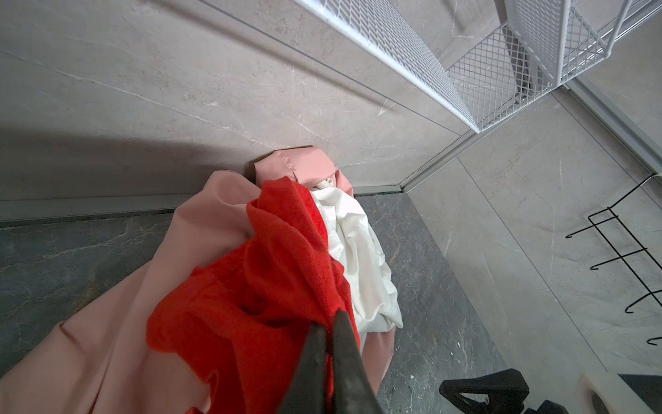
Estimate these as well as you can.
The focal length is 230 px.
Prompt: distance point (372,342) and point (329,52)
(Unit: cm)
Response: 34.7 cm

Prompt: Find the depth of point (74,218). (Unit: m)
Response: 0.236 m

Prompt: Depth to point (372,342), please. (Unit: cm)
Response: 32.3 cm

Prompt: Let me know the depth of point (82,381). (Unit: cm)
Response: 16.6 cm

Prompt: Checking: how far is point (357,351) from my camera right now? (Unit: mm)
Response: 75 mm

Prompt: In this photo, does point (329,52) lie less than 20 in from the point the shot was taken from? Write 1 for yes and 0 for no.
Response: 1

